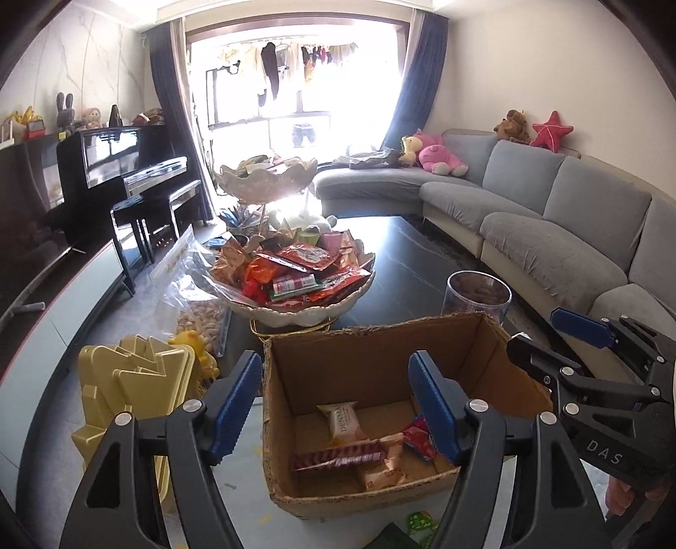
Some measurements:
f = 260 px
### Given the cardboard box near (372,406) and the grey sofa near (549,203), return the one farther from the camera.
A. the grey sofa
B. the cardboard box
A.

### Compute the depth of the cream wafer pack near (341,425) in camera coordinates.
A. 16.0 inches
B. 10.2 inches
B.

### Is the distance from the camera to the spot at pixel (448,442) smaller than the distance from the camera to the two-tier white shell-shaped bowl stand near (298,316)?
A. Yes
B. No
A.

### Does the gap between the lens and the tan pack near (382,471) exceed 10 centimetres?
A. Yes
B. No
A.

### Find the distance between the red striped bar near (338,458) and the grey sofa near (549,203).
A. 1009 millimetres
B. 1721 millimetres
B.

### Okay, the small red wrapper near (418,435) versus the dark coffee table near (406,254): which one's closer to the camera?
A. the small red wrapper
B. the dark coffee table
A.

